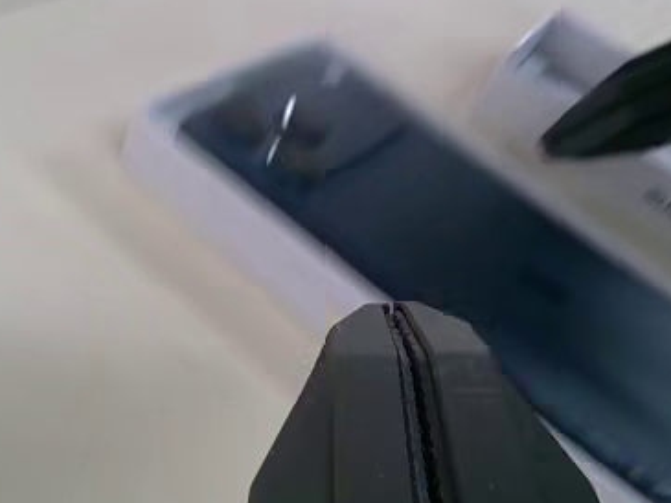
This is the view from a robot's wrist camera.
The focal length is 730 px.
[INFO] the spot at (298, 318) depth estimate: 19.7 centimetres
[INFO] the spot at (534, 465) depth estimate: 6.6 centimetres
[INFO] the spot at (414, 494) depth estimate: 6.1 centimetres
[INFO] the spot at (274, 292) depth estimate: 19.9 centimetres
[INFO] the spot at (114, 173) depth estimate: 21.2 centimetres
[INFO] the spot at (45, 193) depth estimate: 19.8 centimetres
